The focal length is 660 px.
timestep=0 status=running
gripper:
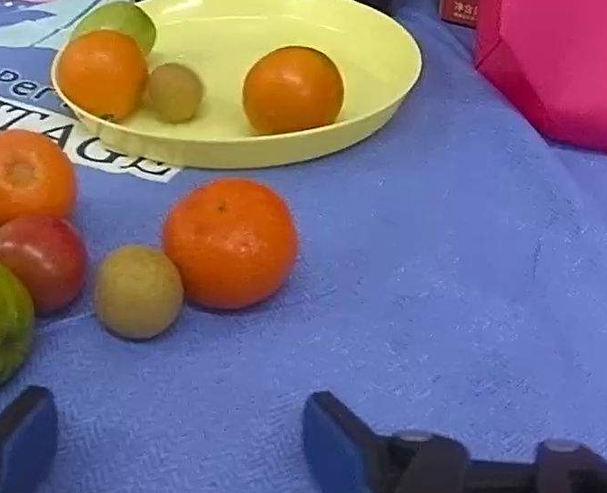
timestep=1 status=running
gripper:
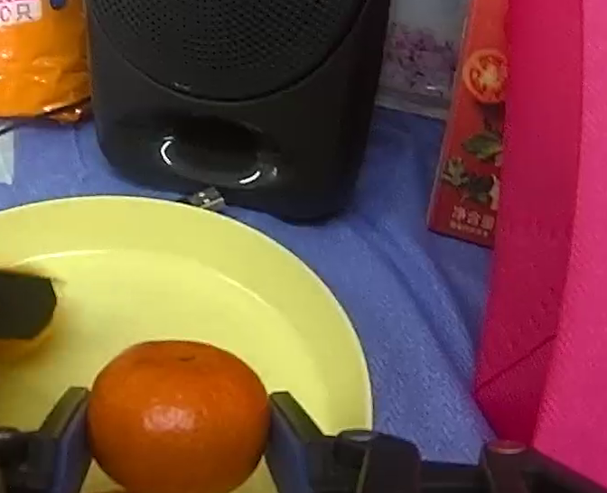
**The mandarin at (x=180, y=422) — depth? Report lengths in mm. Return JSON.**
{"estimate_mm": 115}

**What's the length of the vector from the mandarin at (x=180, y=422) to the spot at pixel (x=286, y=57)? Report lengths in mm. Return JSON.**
{"estimate_mm": 176}

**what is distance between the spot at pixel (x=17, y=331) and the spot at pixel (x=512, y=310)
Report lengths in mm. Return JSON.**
{"estimate_mm": 152}

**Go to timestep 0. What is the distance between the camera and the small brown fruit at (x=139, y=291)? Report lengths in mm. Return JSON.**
{"estimate_mm": 189}

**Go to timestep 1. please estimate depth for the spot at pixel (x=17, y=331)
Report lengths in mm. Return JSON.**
{"estimate_mm": 196}

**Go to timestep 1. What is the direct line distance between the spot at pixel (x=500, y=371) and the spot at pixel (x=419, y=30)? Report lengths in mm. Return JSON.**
{"estimate_mm": 246}

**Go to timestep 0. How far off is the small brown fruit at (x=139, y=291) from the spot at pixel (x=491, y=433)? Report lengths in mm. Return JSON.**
{"estimate_mm": 108}

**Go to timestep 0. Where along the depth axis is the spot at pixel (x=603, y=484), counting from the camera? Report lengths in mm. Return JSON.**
{"estimate_mm": 83}

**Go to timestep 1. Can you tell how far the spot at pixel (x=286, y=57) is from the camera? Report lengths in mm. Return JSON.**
{"estimate_mm": 256}

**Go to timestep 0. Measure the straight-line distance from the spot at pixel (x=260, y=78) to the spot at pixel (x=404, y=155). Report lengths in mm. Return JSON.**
{"estimate_mm": 73}

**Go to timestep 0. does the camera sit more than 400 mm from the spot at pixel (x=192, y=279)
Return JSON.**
{"estimate": false}

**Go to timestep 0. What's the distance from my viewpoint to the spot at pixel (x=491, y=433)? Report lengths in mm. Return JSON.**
{"estimate_mm": 180}

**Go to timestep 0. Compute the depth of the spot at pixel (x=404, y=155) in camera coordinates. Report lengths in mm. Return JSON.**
{"estimate_mm": 302}

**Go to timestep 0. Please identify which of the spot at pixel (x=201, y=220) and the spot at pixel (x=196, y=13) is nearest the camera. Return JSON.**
{"estimate": "spot at pixel (x=201, y=220)"}

